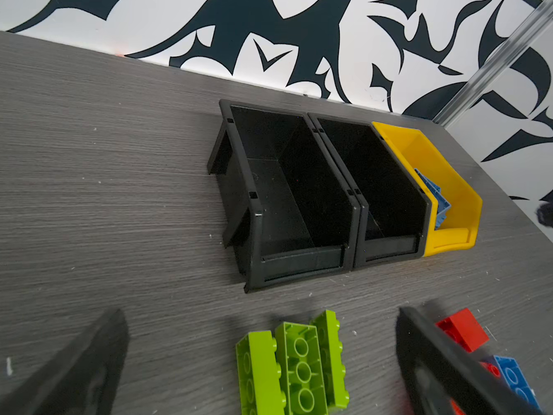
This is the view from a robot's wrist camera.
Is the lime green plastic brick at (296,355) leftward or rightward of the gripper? My answer: right.
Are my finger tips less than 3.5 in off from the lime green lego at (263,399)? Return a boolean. false
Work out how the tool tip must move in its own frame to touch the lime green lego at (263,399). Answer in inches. The gripper should go 0.2 in right, 4.9 in down and 1.5 in forward.
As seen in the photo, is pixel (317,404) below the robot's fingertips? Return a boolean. True.
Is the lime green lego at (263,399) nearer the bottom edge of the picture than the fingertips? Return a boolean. True.
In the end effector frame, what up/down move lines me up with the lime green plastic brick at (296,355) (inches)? 5.2 in down relative to the gripper axis.
